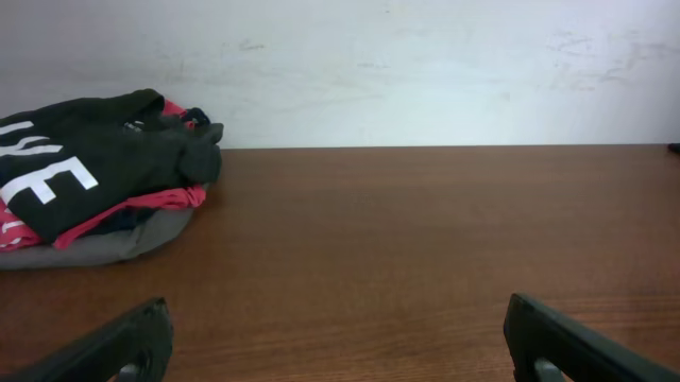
| hand lateral shift for the dark garment at [92, 152] | Left: 10 inches |
| the dark garment at [92, 152] forward offset from the gripper tips along the gripper's axis | 10 inches |
